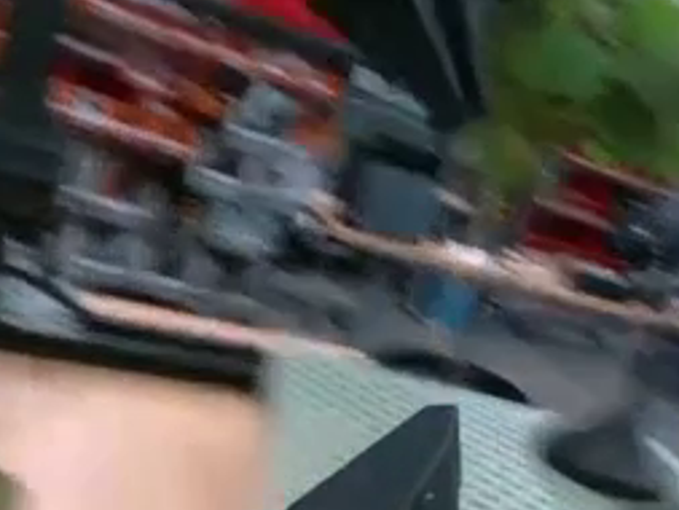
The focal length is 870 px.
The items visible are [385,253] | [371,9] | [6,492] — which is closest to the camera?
[6,492]

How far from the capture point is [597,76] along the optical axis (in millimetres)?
499

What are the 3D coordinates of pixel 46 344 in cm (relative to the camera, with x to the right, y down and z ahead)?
(-21.4, 6.9, 70.4)

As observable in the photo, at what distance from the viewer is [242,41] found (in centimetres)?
242.6

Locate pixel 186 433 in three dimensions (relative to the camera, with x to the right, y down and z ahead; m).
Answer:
(-0.104, 0.127, 0.643)

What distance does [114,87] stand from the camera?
7.949 ft

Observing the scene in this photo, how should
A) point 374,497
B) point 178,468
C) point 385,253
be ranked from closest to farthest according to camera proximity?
point 374,497
point 178,468
point 385,253

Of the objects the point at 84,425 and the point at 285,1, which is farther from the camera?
the point at 285,1

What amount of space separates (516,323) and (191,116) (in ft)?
9.189

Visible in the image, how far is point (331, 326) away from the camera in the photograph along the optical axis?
3707 mm

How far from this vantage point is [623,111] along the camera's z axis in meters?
0.515

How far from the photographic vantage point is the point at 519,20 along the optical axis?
0.517 m

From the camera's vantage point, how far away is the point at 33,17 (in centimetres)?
66.0

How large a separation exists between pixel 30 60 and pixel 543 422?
452 mm

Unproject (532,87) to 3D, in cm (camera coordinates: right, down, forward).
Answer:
(11.7, -10.1, 51.5)

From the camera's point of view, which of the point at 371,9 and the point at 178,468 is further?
the point at 178,468

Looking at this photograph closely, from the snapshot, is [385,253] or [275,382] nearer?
[275,382]

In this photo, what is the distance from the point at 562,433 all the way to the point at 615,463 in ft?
0.151

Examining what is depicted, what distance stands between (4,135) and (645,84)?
443 mm

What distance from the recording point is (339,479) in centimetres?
8.4

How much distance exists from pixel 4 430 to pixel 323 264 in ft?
10.187

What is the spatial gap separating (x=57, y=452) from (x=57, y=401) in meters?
0.075

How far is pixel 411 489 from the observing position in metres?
0.080
